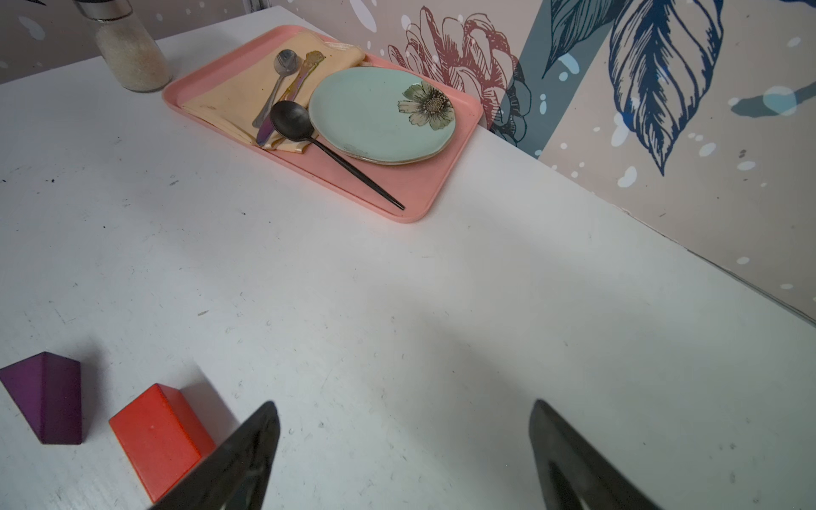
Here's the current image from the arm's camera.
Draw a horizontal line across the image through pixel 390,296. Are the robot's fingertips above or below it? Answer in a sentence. The robot's fingertips appear below pixel 390,296 in the image.
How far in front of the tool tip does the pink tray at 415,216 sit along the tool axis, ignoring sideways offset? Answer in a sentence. Along the gripper's pointing direction, the pink tray at 415,216 lies ahead of the fingertips by 0.24 meters.
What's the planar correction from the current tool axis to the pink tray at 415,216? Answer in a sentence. Aligning the claw with the pink tray at 415,216 in gripper coordinates takes 0.01 meters to the right and 0.02 meters down.
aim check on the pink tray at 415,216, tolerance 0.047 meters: yep
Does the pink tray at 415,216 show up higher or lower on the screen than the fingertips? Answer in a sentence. The pink tray at 415,216 is higher in the shot.
